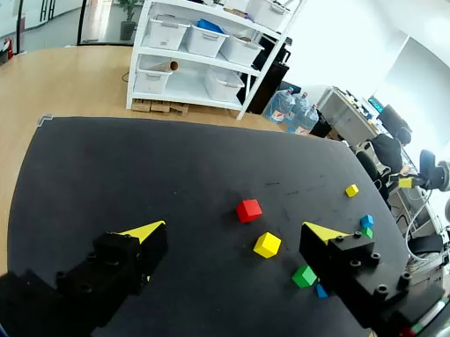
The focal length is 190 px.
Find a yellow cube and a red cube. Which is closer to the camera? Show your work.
Yellow cube: pixel (269, 243), depth ≈ 26.9 cm
Red cube: pixel (248, 210), depth ≈ 29.8 cm
Compare the depths: 26.9 < 29.8
Answer: yellow cube
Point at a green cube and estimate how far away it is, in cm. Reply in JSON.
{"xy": [304, 276], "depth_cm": 24.5}
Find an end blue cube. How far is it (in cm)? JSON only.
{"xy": [366, 223], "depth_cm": 42.9}
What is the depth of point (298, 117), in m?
1.98
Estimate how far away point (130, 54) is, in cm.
195.1
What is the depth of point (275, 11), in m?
1.06
